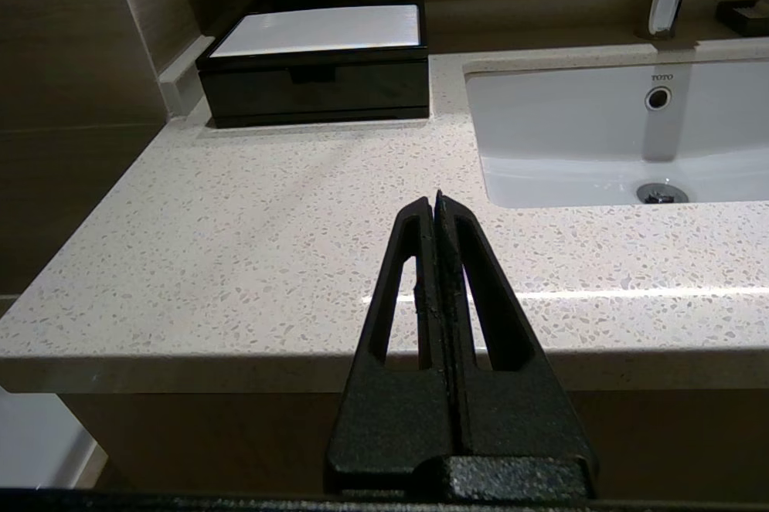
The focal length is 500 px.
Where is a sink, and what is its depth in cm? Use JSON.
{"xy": [748, 110], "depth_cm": 61.5}
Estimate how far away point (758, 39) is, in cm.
58.4
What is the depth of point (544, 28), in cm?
65.7
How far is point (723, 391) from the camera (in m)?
0.296
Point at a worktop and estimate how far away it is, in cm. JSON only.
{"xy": [268, 249], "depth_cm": 35.1}
